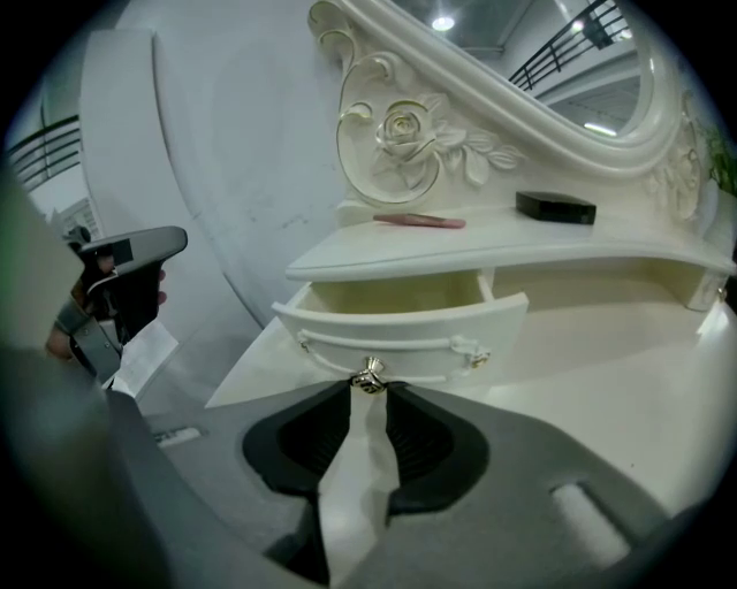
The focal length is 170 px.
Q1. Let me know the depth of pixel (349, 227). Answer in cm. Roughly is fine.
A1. about 24 cm

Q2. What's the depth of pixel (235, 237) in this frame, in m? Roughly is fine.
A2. about 0.37 m

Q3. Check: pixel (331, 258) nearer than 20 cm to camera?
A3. yep

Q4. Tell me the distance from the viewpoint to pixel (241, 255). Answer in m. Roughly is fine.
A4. about 0.40 m

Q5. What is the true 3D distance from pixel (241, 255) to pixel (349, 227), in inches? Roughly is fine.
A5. about 14 in

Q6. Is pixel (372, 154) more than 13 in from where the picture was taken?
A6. nope

